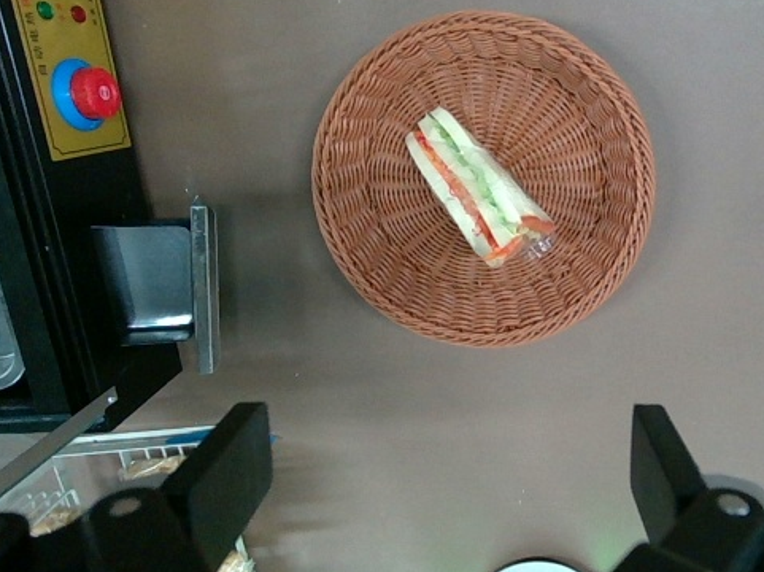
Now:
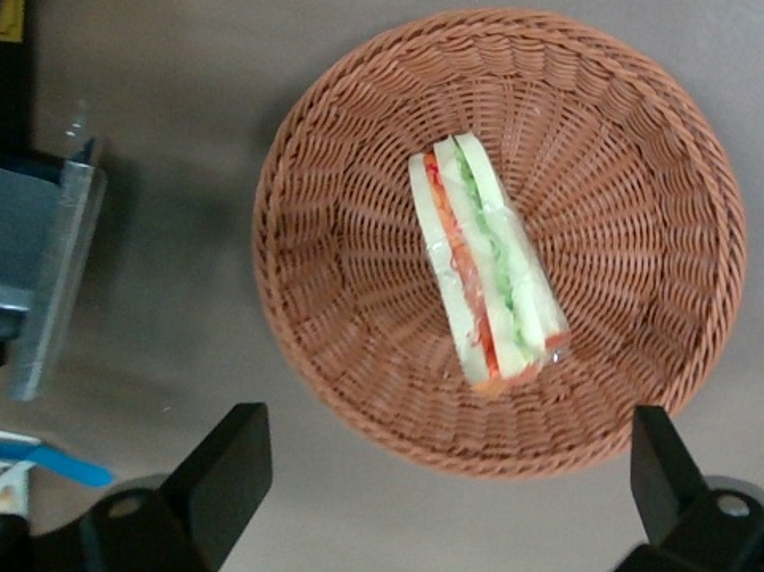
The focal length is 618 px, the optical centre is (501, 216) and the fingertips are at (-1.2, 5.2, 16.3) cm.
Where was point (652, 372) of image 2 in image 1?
[616, 231]
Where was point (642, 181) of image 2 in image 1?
[567, 102]
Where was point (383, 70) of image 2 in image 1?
[368, 84]
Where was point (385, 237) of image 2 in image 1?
[407, 199]
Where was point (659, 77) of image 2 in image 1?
[546, 27]
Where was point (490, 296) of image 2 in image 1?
[479, 202]
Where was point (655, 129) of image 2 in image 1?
[559, 63]
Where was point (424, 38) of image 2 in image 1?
[387, 54]
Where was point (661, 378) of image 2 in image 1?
[622, 232]
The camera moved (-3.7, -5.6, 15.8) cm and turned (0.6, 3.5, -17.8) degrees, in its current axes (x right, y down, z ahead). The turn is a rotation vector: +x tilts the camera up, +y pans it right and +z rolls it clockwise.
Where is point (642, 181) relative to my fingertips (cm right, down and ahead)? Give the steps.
Match in image 1: (567, 102)
Lens distortion: small
With the camera's turn undone = (567, 102) rotated by (-0.6, -3.5, 17.8) degrees = (560, 129)
Parallax in x = 560 - 642 = -82 px
Pixels from centre = 560 - 501 = 59 px
Depth = (focal length * move right - pixels from centre * move ahead) / parallax = (618 * (-3.7) - 59 * 15.8) / (-82) = (-2286.6 - 932.2) / (-82) = -3218.8 / (-82) = 39.3 cm
Right of the camera = (x - centre x) * depth / focal length = (642 - 501) * 39.3 / 618 = 9.0 cm
Down from the camera = (y - centre y) * depth / focal length = (181 - 216) * 39.3 / 618 = -2.2 cm
From the fingertips = (right, down, depth) - fingertips = (9.0, -2.2, 39.3) - (-1.2, 5.2, 16.3) = (10.2, -7.4, 23.0) cm
Would the fingertips close on that exact spot? no
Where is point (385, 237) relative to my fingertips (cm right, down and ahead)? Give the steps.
Match in image 1: (407, 199)
Lens distortion: small
With the camera's turn undone = (407, 199) rotated by (-0.6, -3.5, 17.8) degrees = (377, 171)
Parallax in y = 171 - 237 = -66 px
Pixels from centre = 171 - 216 = -45 px
Depth = (focal length * move down - pixels from centre * move ahead) / parallax = (618 * (-5.6) - (-45) * 15.8) / (-66) = (-3460.8 - (-711)) / (-66) = -2749.8 / (-66) = 41.7 cm
Right of the camera = (x - centre x) * depth / focal length = (385 - 501) * 41.7 / 618 = -7.8 cm
Down from the camera = (y - centre y) * depth / focal length = (237 - 216) * 41.7 / 618 = 1.4 cm
From the fingertips = (right, down, depth) - fingertips = (-7.8, 1.4, 41.7) - (-1.2, 5.2, 16.3) = (-6.6, -3.8, 25.4) cm
Would the fingertips close on that exact spot? no
